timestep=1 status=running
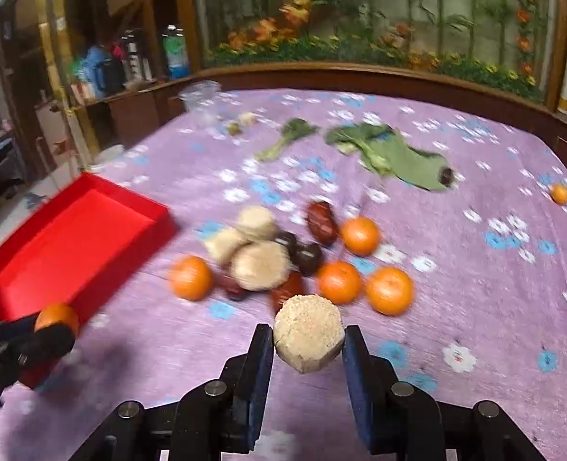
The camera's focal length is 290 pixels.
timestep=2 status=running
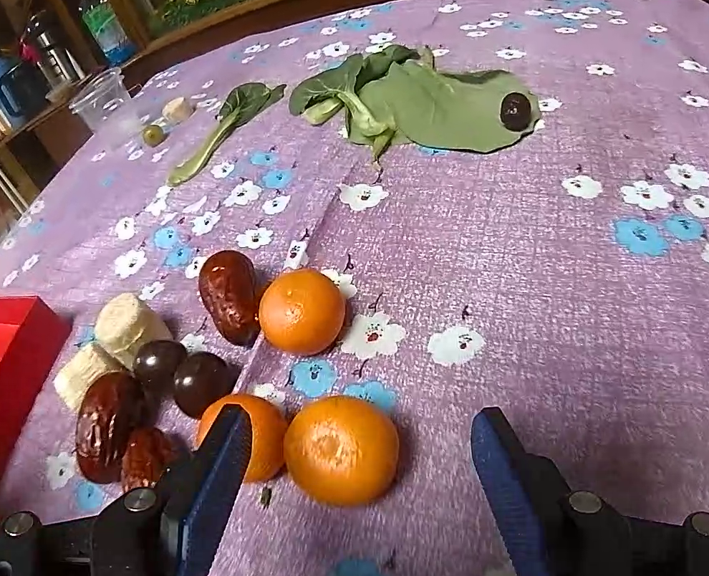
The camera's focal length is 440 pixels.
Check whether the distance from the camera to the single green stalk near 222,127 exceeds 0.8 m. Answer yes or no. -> no
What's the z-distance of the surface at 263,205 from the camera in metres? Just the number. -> 0.261
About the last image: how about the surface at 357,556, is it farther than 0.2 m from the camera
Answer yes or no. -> no
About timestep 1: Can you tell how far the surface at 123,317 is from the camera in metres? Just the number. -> 0.222
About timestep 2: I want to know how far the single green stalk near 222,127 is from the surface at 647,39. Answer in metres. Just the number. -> 0.399
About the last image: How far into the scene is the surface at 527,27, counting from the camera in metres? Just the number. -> 0.355
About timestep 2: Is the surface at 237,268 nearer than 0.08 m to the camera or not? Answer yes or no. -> no
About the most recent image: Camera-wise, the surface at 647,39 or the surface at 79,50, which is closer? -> surface at 647,39
